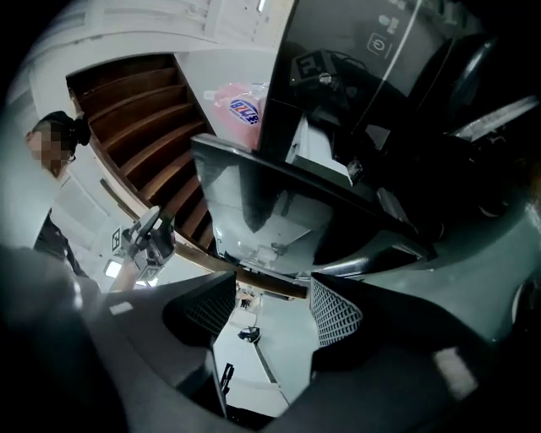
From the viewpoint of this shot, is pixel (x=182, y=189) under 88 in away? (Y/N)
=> Y
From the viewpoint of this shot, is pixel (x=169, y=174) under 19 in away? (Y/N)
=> N
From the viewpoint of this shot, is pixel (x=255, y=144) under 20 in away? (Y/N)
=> Y
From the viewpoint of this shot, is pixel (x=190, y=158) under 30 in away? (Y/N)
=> N
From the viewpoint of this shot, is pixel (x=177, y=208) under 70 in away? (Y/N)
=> Y
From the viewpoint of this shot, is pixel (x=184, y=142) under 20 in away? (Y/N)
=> N
